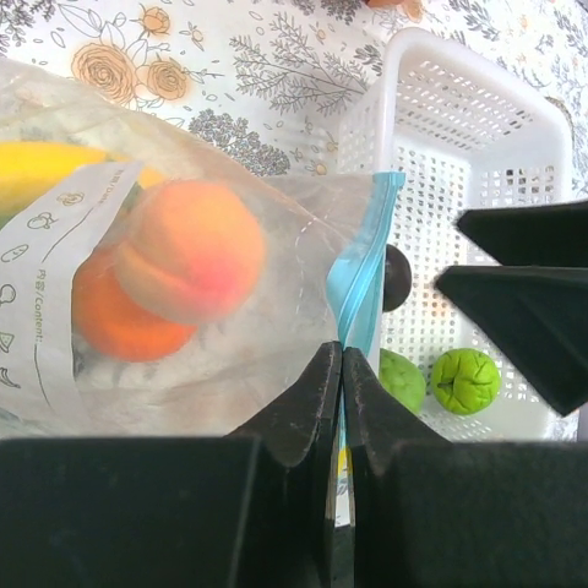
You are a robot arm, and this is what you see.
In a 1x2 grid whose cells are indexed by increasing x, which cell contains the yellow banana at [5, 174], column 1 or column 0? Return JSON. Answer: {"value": "column 0"}
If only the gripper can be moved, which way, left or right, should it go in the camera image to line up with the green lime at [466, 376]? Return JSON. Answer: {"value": "right"}
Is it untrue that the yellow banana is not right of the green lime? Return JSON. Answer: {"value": "no"}
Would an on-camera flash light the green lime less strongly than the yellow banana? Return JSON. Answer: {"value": "yes"}
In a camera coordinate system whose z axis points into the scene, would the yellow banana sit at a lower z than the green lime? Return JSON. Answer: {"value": "yes"}
